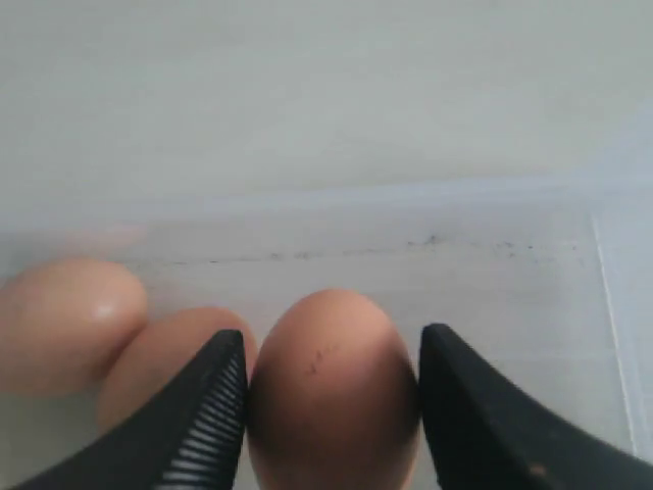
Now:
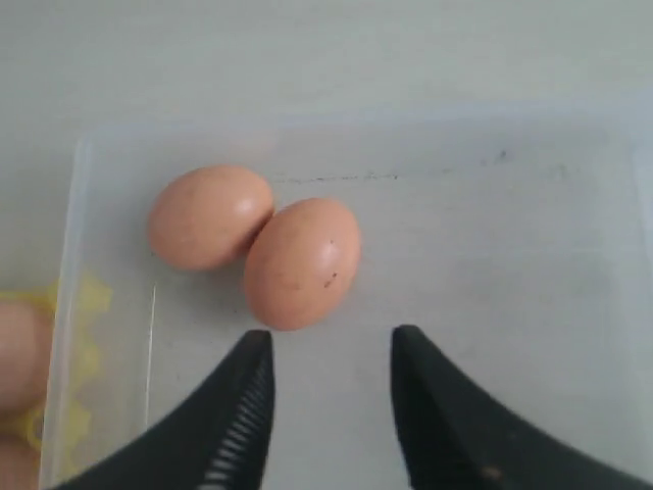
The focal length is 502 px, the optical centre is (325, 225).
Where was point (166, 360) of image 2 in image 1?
out of view
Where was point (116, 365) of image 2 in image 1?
out of view
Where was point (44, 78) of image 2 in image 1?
out of view
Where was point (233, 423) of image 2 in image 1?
on the gripper
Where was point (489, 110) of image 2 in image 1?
[432, 174]
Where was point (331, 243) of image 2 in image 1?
hidden
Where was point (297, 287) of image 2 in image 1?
hidden
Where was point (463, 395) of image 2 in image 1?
on the gripper
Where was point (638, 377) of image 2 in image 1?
out of view
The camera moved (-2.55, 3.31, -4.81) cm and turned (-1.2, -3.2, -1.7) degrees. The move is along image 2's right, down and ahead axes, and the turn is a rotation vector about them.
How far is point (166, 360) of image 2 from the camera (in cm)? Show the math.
Match in image 1: out of view, so can't triangulate
Depth: about 24.0 cm
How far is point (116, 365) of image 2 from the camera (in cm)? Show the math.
Match in image 1: out of view, so can't triangulate
Depth: about 23.1 cm
